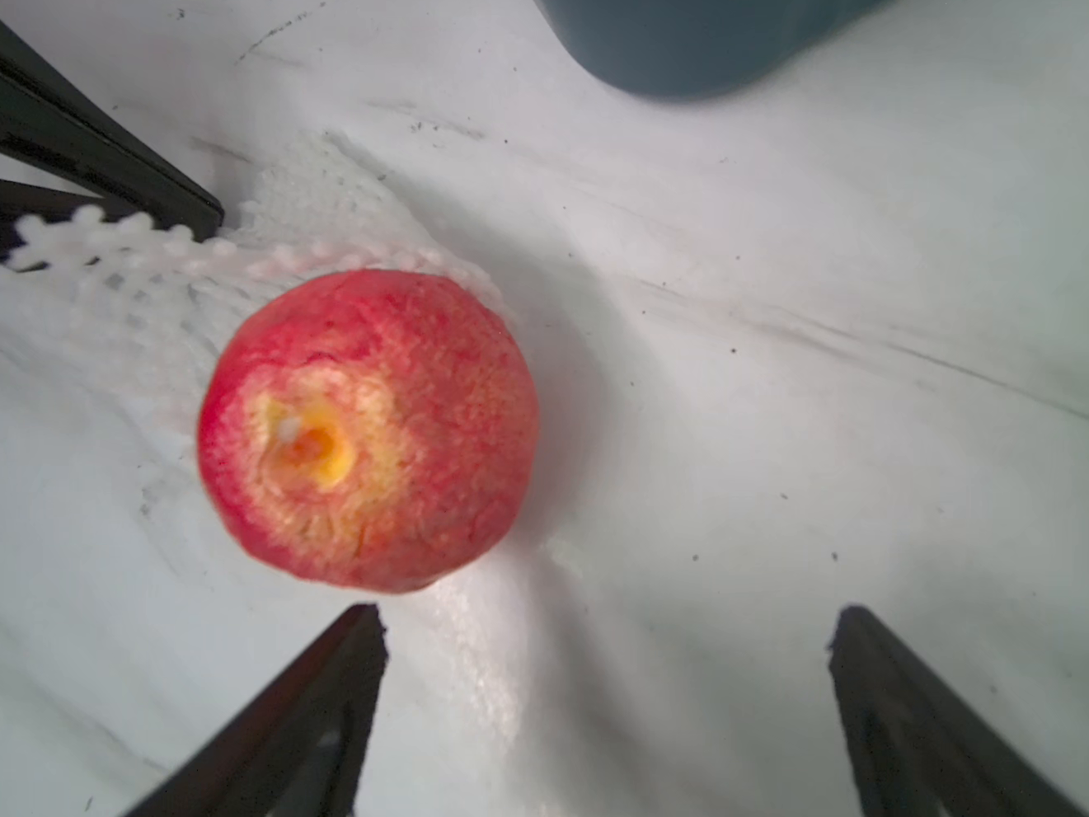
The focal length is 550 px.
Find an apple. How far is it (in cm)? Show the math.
Position in the image: (368, 413)
Edges: (205, 399), (533, 455)
Span in the image = √((533 - 205)² + (455 - 399)²) = 333 px
Real span ≈ 6.0 cm
Depth = focal length · real span / span in the image = 550 · 6.0 / 333 = 9.9 cm
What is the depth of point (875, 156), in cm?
14.0
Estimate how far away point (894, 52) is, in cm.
14.5
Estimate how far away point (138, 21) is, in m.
0.21
